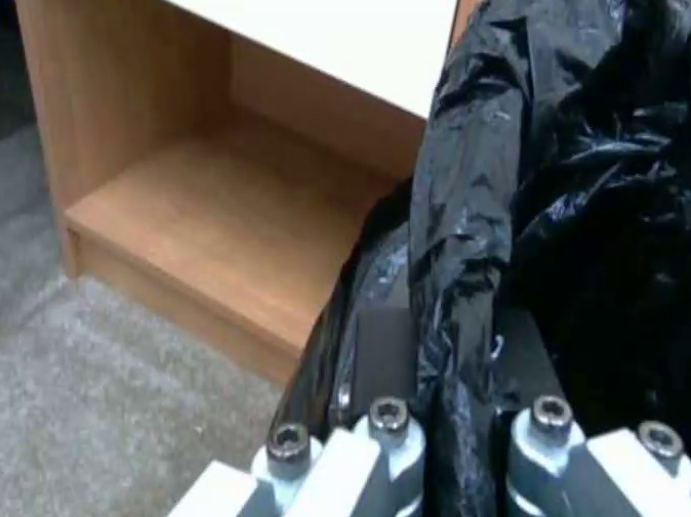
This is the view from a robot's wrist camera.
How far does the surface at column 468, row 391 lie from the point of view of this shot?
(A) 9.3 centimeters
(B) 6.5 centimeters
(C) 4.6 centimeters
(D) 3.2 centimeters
A

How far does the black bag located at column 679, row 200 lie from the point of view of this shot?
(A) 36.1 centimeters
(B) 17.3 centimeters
B

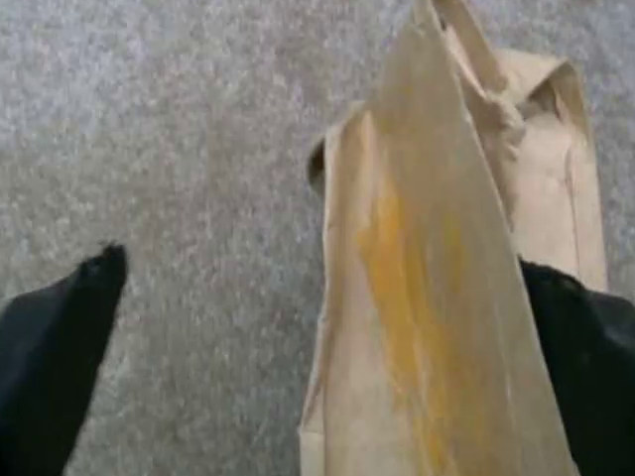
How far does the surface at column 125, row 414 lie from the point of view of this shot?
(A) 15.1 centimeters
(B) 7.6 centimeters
A

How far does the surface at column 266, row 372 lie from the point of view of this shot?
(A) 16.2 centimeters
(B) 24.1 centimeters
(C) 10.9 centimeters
A

